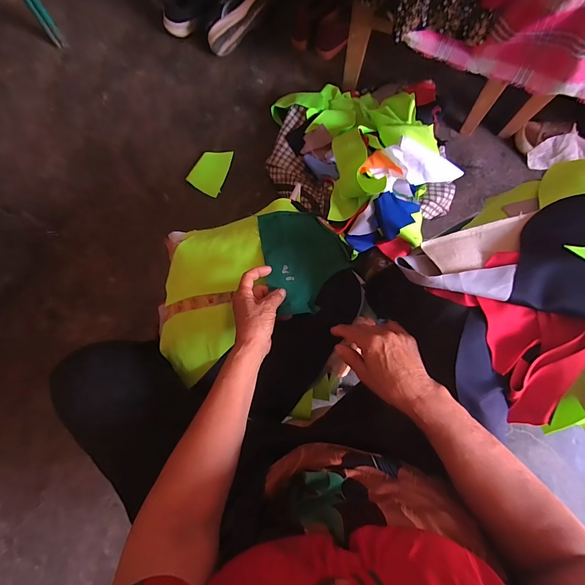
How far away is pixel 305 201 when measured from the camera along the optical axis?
82.8cm

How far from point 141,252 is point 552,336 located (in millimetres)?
887

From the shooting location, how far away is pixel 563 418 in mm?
398

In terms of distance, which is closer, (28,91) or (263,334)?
(263,334)

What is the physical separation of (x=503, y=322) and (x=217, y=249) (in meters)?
0.431

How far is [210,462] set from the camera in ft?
1.158

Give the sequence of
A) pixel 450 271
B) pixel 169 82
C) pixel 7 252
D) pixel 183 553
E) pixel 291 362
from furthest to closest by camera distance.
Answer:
pixel 169 82
pixel 7 252
pixel 291 362
pixel 450 271
pixel 183 553

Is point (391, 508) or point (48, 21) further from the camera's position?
point (48, 21)

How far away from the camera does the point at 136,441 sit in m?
0.437

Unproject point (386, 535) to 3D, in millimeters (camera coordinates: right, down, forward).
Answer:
(74, 191, 261)

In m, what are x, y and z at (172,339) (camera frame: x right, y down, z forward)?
(-0.201, 0.079, 0.554)

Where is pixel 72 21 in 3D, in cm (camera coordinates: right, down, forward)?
(-67.3, -82.8, 101.4)

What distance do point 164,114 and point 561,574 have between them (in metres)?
1.201

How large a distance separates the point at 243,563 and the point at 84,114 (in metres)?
1.156

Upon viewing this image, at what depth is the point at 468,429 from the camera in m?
0.347

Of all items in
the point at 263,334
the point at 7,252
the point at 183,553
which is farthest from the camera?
the point at 7,252

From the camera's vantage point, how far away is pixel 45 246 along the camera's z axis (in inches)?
35.68

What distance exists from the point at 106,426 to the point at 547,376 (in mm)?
539

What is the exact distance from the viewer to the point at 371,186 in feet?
2.459

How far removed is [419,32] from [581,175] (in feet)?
1.654

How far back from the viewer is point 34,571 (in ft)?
2.553

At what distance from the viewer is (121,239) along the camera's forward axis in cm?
90.3

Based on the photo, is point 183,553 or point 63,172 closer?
point 183,553
